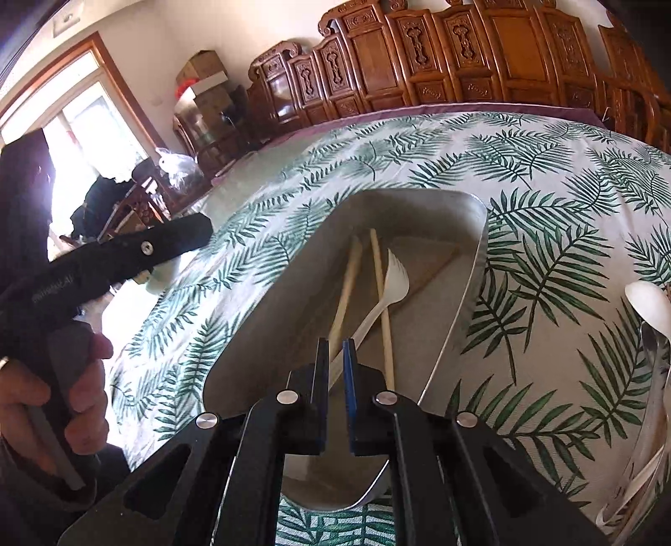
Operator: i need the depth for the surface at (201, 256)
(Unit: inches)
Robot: The depth is 16.2 inches.
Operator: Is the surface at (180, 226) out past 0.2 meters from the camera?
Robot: no
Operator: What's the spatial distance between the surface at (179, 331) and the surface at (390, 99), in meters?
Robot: approx 1.291 meters
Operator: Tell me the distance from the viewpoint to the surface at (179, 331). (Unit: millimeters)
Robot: Depth: 289 millimeters.
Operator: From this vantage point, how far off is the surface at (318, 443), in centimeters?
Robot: 6.6 centimeters or so.
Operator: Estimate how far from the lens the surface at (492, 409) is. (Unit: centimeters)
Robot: About 11.4 centimeters from the camera.
